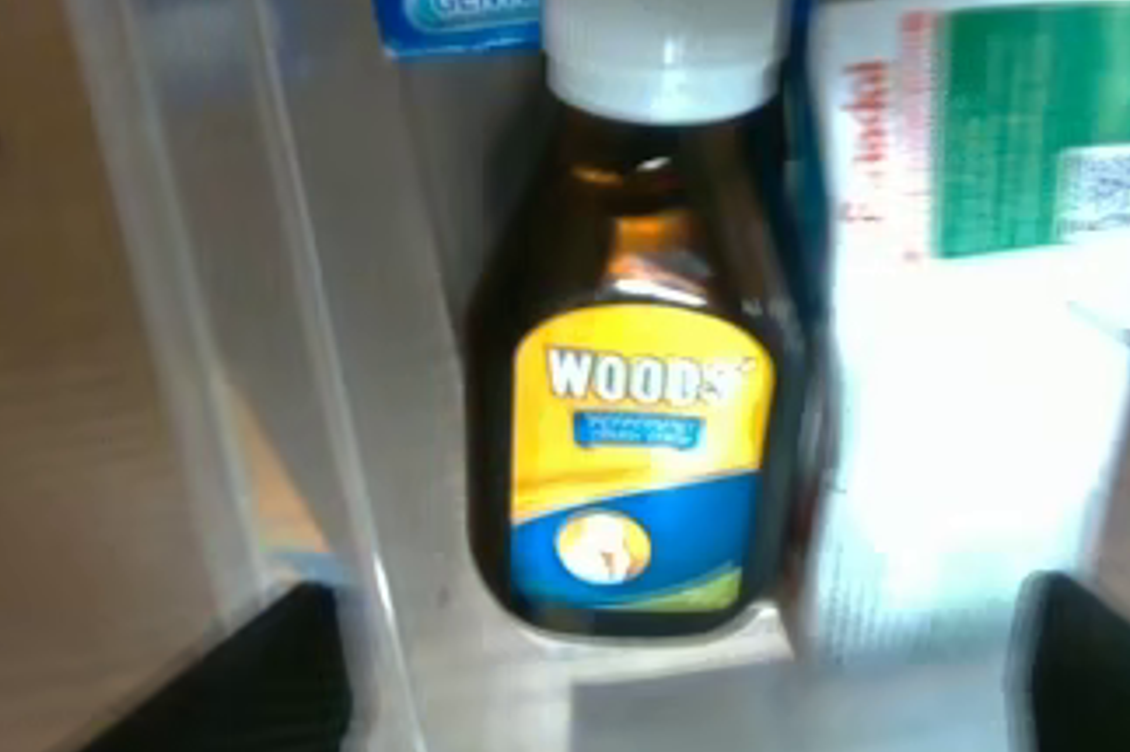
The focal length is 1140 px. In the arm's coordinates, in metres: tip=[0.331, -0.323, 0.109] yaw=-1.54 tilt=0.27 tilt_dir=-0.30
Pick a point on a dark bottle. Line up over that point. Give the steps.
Dark bottle: pixel (631, 330)
Going straight down, the gripper lands at: (614, 386)
Gap right in the image ≈ 0.002 m
Gap up in the image ≈ 0.008 m
Image right, in the arm's axes = (cos(yaw), sin(yaw)) = (cos(-1.54), sin(-1.54)) = (0.031, -1.000)
Image up, in the arm's axes = (-sin(yaw), cos(yaw)) = (1.000, 0.031)
Move = gap right × image right + gap up × image up = 0.002 × (0.031, -1.000) + 0.008 × (1.000, 0.031) = (0.008, -0.002) m
Target = tip + move = (0.331, -0.323) + (0.008, -0.002) = (0.339, -0.325) m
Length of the move = √(0.008² + (-0.002)²) = 0.008 m
Lined up already (within 0.02 m)? 0.008 < 0.02, so yes
